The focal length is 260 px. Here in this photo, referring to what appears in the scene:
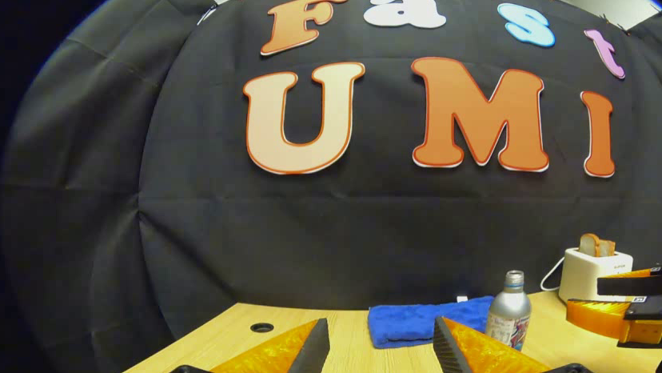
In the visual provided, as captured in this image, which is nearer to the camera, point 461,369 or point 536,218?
point 461,369

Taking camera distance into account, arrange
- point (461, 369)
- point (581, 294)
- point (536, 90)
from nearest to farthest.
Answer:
point (461, 369) → point (581, 294) → point (536, 90)

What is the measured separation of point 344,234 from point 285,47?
2.009 feet

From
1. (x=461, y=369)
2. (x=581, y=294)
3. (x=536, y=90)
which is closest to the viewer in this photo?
(x=461, y=369)

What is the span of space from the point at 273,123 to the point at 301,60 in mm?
216

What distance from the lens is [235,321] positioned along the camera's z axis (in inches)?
20.94

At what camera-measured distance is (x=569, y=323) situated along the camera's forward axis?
0.277 metres

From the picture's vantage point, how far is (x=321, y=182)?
605mm

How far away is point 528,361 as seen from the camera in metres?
0.057

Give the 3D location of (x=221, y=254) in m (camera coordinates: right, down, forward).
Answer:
(-0.311, 0.200, 0.639)

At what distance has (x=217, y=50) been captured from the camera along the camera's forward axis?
0.674 m

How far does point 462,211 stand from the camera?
1.760 feet

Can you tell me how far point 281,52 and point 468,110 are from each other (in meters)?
0.538

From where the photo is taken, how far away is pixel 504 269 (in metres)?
0.505

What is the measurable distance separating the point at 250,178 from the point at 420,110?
0.457m

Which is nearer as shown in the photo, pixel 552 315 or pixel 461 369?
pixel 461 369

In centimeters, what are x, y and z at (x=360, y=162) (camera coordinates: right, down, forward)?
(6.6, -6.3, 58.9)

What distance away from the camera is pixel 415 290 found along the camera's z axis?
56.4 cm

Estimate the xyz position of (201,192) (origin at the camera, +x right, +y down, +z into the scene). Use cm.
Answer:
(-35.9, 0.8, 64.6)

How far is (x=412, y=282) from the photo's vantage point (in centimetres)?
56.5

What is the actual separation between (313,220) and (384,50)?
0.535 meters

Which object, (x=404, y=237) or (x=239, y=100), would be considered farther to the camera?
(x=239, y=100)

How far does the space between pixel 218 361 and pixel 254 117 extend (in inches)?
25.28
